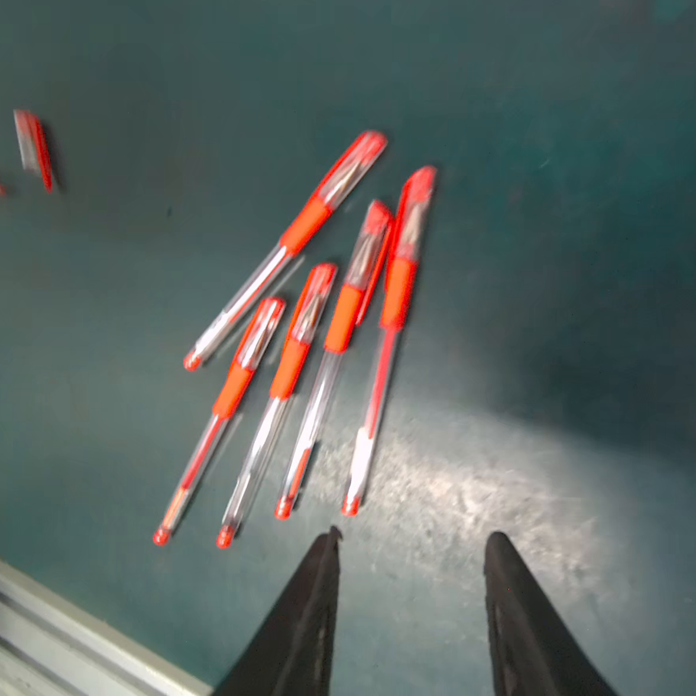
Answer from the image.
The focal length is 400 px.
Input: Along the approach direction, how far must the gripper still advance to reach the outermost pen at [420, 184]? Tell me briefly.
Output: Looks like 4.8 in.
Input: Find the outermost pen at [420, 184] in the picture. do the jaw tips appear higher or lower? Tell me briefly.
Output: The jaw tips are lower in the picture.
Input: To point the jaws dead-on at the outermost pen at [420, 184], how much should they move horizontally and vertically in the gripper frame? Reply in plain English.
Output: 0.2 in to the right and 2.5 in up, then it's aligned.
